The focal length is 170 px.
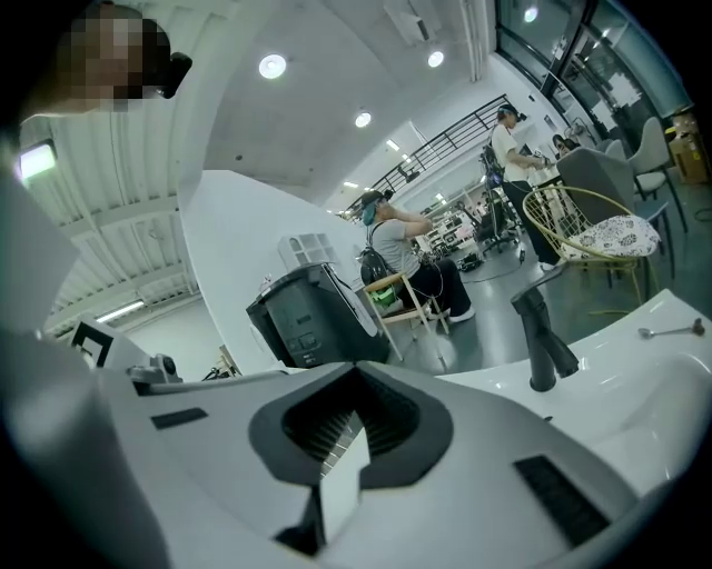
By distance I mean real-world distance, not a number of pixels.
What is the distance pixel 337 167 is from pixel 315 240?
4.815m

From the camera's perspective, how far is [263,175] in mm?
4874

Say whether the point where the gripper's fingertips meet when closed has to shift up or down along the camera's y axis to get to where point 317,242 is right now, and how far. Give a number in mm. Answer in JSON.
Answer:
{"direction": "up", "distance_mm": 736}

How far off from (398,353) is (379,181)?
6011 millimetres

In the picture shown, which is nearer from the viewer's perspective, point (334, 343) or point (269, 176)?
point (334, 343)

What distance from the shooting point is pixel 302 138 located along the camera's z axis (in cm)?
434.8

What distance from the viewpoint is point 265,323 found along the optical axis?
145.7cm

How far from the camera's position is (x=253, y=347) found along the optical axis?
3.557ft

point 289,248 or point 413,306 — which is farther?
point 289,248

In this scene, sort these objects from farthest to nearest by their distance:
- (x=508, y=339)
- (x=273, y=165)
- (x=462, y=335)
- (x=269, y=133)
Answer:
(x=273, y=165) > (x=269, y=133) > (x=462, y=335) > (x=508, y=339)

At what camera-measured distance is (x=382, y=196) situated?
1146 millimetres

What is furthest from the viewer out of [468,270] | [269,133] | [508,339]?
[269,133]

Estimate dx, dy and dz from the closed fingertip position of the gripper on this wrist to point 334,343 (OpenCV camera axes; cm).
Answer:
(-14.3, 37.3, 99.0)

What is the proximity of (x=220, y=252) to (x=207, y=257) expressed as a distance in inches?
4.80

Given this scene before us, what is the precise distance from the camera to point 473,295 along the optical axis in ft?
5.377

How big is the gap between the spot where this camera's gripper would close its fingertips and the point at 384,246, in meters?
1.066

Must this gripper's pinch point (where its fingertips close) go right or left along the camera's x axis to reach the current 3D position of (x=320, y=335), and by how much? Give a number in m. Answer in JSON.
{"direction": "left", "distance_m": 0.231}

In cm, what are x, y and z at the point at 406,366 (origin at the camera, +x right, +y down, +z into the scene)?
(38.5, 65.3, 118.5)

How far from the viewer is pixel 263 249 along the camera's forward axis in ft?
7.628

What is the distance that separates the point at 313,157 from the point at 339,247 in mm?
4388

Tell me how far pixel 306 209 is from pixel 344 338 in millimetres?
3060

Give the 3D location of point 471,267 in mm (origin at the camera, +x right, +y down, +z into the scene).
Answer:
(1834, -225, 2389)

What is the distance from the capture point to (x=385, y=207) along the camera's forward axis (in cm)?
112.8

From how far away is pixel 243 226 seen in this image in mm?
2214

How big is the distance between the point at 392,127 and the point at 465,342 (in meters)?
6.694

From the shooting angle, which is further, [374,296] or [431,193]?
[431,193]

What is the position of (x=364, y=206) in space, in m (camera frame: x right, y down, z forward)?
(0.058, -0.553, 1.176)
